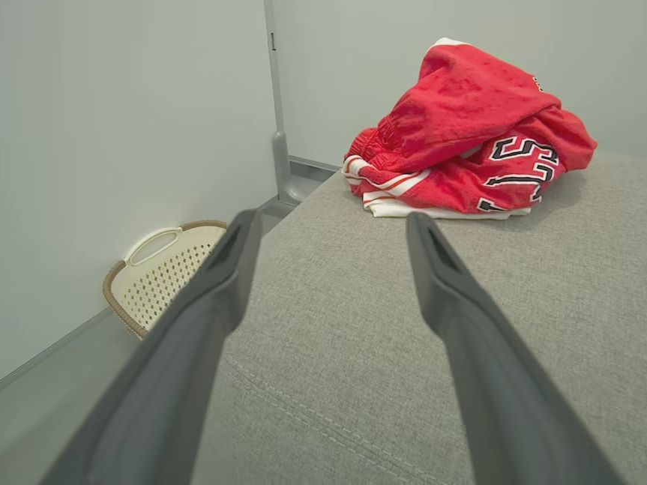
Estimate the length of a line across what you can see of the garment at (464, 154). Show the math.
True size ~ 15.3 cm
Endpoints: (398, 100), (529, 208)
Apparent size = sqrt((529 - 398)**2 + (208 - 100)**2) = 170 px
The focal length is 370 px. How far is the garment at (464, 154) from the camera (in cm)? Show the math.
Depth = focal length * true size / apparent size = 370 * 15.3 / 170 = 33.3 cm
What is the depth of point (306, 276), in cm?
29.9
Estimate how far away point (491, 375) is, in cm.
6.3
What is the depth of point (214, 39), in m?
0.65
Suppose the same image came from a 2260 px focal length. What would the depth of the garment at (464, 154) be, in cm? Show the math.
Depth = focal length * true size / apparent size = 2260 * 15.3 / 170 = 203.4 cm
